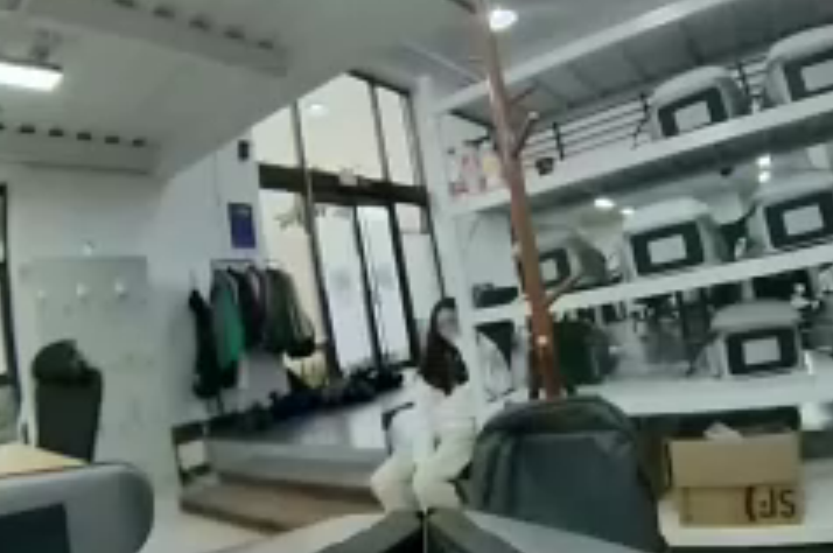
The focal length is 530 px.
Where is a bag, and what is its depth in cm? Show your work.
Pixel: (565, 467)
Edge pixels: (478, 439), (652, 481)
Span in the image = √((652 − 478)² + (481 − 439)²) = 179 px
Real span ≈ 27.9 cm
Distance = focal length × real span ÷ span in the image = 530 × 27.9 ÷ 179 = 82.6 cm
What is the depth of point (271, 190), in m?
5.71
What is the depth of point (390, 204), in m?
7.37
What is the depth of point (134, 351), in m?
3.53
